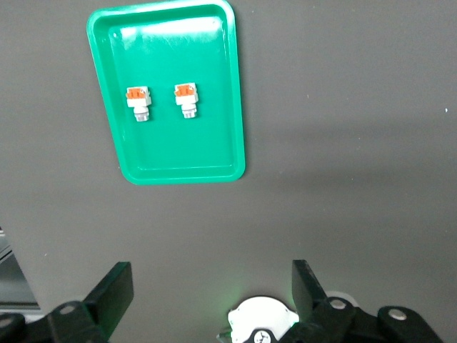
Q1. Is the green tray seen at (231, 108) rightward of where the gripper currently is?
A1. yes

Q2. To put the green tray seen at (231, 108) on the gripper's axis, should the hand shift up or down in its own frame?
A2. It's up in the gripper's frame.

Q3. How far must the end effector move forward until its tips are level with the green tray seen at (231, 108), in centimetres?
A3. That'd be 38.5 centimetres.

